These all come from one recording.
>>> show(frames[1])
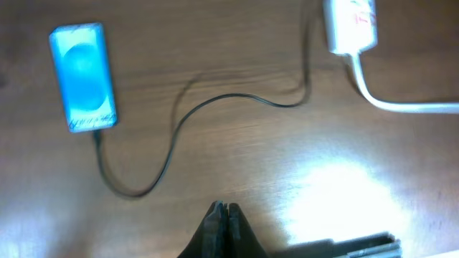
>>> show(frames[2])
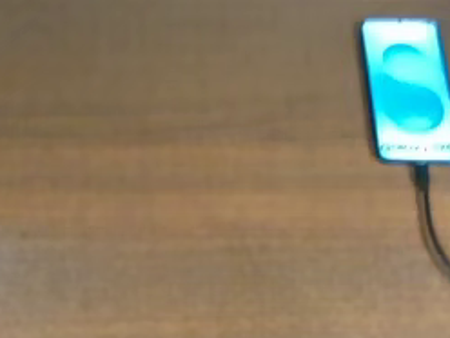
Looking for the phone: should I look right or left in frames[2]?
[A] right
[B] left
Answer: A
